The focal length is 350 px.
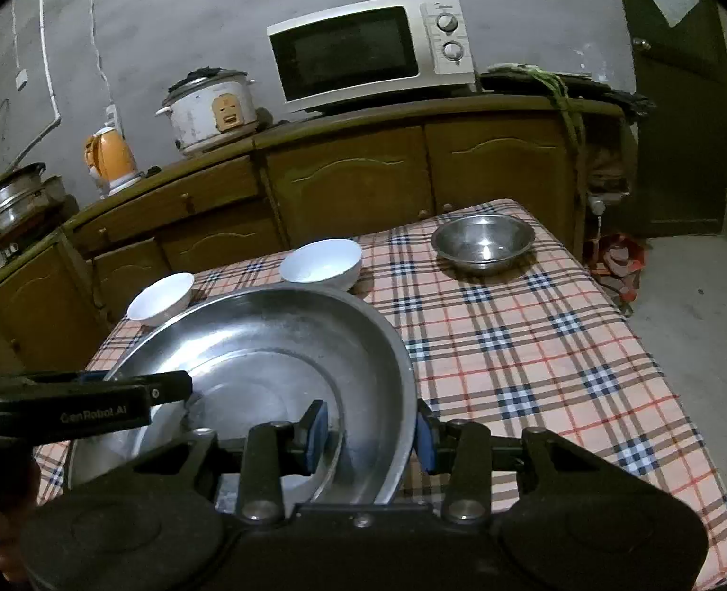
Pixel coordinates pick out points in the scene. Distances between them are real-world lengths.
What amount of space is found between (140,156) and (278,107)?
0.668 meters

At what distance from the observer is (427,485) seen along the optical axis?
9.84 inches

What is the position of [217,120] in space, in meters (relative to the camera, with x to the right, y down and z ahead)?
(-0.422, -0.518, 0.877)

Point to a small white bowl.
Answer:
(160, 299)

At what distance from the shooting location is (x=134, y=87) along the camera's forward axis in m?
1.068

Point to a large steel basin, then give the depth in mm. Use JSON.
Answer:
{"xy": [265, 350], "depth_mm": 211}

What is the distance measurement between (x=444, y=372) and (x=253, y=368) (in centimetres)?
24.6

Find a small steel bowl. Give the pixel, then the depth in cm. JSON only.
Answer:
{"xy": [482, 244], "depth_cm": 58.8}

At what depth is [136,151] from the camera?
122.6 cm

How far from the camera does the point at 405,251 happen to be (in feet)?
2.135

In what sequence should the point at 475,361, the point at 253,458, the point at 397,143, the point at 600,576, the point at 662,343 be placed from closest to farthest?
the point at 600,576 → the point at 253,458 → the point at 475,361 → the point at 397,143 → the point at 662,343

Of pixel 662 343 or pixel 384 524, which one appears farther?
pixel 662 343

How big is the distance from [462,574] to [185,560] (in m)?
0.041

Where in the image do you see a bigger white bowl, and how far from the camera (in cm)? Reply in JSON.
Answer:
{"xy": [321, 265], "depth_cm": 58.6}

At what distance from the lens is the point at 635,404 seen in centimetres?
27.3

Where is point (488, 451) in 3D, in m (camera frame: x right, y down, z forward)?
(0.030, 0.036, 0.074)

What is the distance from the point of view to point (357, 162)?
2.567 feet

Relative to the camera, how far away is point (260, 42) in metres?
1.013

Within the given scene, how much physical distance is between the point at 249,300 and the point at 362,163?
645mm

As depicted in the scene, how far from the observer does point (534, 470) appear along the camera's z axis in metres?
0.063
